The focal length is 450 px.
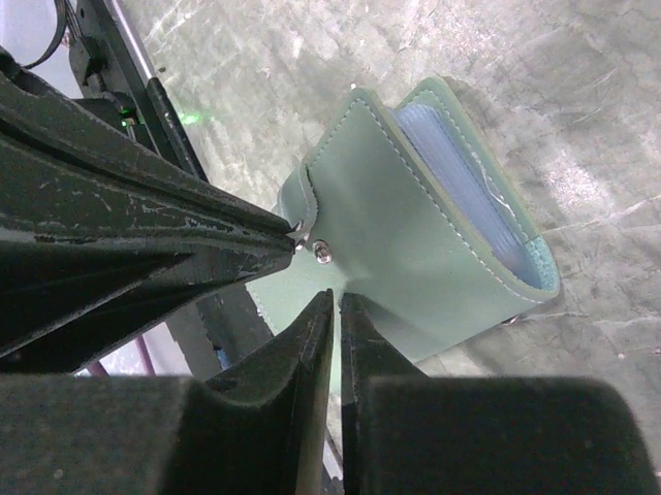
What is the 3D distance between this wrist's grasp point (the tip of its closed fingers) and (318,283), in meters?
0.012

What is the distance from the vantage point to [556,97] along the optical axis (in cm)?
11.3

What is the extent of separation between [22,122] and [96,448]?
0.234ft

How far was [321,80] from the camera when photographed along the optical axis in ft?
0.568

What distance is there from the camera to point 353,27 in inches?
6.12

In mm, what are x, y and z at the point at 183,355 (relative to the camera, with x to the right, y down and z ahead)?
(-108, 80, 336)

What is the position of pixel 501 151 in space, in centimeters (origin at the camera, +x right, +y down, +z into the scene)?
(5.0, -2.8, 12.8)

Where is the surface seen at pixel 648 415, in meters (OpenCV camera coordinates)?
(0.086, 0.045, 0.115)

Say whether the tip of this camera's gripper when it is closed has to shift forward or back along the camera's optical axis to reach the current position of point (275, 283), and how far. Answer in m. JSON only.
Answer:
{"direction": "forward", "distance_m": 0.023}

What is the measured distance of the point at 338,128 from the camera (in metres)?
0.129

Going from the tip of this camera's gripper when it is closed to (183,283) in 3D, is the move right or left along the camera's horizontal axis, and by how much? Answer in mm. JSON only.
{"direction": "left", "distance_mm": 43}

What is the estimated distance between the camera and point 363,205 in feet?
0.437

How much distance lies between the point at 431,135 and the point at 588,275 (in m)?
0.059

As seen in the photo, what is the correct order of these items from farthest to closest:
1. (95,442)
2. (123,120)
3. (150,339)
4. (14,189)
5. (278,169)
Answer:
(150,339) → (123,120) → (278,169) → (14,189) → (95,442)

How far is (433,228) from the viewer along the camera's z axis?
12.2cm

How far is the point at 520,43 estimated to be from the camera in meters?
0.117

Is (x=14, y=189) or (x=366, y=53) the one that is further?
(x=366, y=53)

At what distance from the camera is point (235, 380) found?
0.078 meters

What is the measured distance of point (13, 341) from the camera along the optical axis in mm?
98

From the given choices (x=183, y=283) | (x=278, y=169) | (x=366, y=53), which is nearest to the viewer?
(x=183, y=283)

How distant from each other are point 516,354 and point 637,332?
3.7 cm

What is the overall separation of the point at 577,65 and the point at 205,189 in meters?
0.099

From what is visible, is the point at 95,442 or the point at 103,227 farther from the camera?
the point at 103,227

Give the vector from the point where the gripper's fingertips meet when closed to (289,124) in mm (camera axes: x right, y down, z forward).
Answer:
(-20, -71, 44)

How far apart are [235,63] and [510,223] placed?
15.0cm

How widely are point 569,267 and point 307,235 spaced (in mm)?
80
